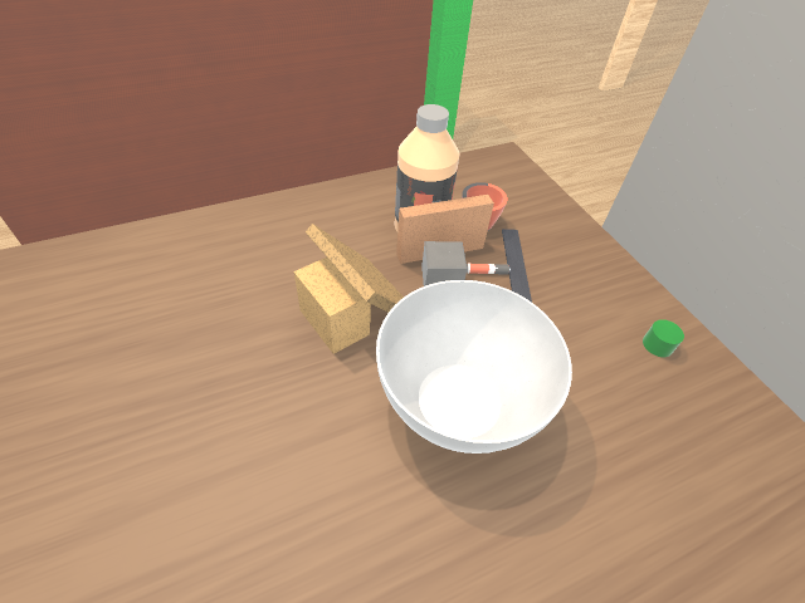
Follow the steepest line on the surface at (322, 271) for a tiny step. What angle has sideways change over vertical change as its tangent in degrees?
90°

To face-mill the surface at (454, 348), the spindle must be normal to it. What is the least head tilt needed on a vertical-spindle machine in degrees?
51°

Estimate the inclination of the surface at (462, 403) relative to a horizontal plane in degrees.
0°

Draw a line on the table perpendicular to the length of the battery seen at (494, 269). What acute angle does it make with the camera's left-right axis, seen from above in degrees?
86°

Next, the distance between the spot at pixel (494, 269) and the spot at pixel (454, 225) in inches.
2.5 in

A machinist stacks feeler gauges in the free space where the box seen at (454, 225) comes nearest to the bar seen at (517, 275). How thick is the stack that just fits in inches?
1.0 in

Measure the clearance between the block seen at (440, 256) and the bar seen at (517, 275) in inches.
2.1 in

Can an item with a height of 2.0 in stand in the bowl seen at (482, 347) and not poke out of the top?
Yes

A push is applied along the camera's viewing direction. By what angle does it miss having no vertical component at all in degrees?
49°

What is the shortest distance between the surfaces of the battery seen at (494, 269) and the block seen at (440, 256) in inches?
0.4 in

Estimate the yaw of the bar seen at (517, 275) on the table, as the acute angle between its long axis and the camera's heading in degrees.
2°

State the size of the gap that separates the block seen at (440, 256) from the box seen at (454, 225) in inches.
0.4 in

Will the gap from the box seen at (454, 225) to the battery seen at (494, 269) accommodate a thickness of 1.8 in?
No

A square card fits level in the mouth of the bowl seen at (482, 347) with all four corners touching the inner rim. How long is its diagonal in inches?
5.5 in

